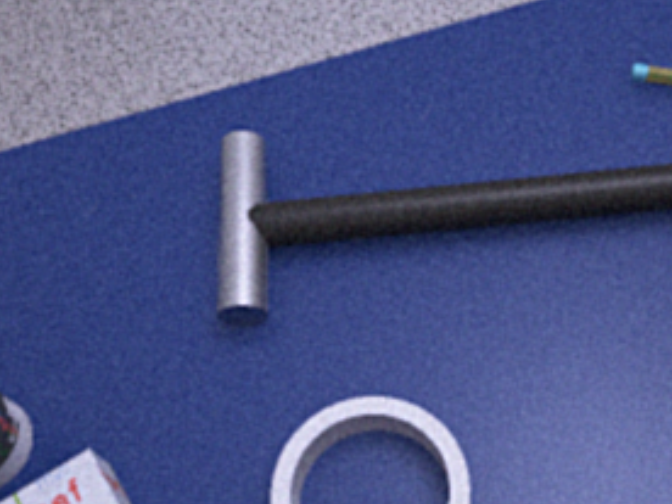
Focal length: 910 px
Estimate the distance from the camera to the point at (497, 191).
approx. 19.2 inches
What is the distance between the point at (493, 232) and the point at (497, 191), measured point to point?
approx. 1.1 inches
How far away does the point at (529, 488) sit from the point where this was shot?
approx. 16.9 inches
What's the length of the vector from the point at (305, 86) to the point at (529, 488)?
approx. 11.1 inches
Looking at this photo, what's the depth of the point at (86, 310)?
approx. 20.3 inches
